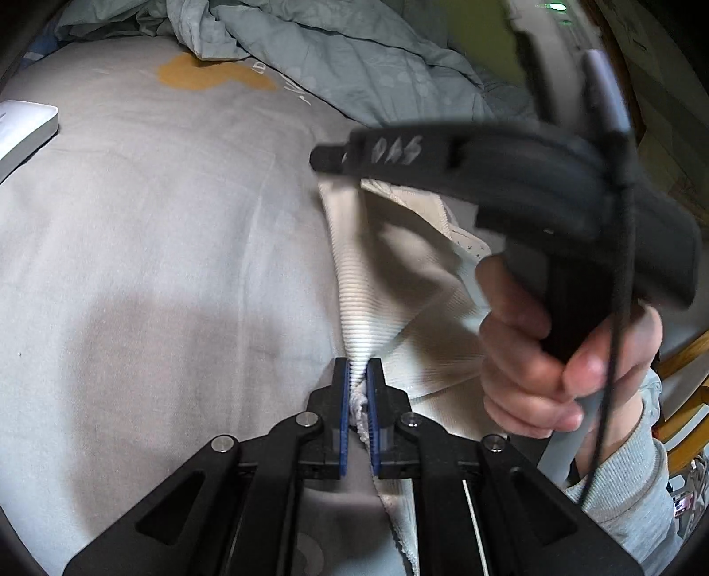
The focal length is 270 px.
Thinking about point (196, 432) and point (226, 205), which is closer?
point (196, 432)

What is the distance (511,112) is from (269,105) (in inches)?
27.10

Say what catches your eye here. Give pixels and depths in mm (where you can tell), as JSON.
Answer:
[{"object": "grey bedsheet", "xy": [155, 266], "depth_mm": 84}, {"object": "grey sleeve", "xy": [629, 496]}, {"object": "cream garment", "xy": [377, 275], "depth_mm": 135}]

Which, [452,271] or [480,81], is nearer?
[452,271]

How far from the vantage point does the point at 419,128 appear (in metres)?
0.060

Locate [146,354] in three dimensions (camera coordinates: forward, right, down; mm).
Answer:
(70, -69, 19)

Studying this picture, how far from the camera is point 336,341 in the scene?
4.83 inches

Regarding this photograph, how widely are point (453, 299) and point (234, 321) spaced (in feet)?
0.398

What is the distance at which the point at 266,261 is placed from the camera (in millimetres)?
120

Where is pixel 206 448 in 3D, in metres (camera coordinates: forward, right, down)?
(0.061, -0.042, 0.044)

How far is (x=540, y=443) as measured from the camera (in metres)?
0.092

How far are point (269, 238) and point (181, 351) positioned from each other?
0.232ft

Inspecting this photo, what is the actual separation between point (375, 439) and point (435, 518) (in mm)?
36

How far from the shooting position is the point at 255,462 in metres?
0.062

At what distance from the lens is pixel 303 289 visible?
0.413ft

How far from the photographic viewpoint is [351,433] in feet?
0.335

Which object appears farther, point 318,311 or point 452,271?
point 452,271

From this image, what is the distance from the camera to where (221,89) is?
0.558ft
